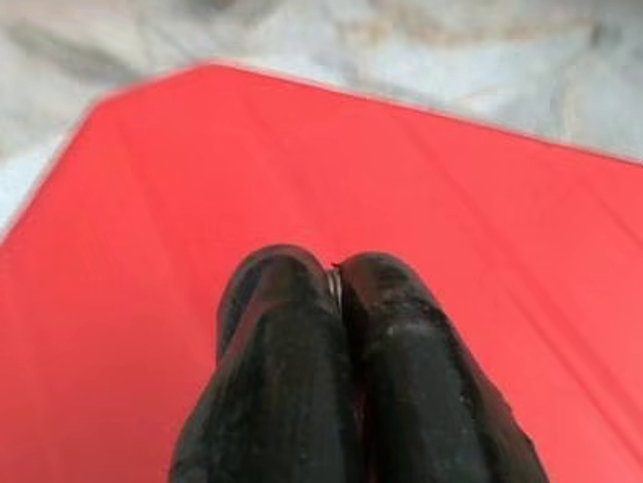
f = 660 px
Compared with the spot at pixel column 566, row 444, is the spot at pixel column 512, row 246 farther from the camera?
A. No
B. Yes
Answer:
B
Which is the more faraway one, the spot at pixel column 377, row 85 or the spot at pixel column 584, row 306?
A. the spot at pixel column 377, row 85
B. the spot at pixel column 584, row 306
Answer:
A
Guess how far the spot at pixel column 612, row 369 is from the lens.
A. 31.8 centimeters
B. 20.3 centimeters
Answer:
B
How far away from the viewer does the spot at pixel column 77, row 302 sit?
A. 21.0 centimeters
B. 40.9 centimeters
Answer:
A
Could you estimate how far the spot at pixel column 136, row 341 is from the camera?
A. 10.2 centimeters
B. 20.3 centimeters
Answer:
B
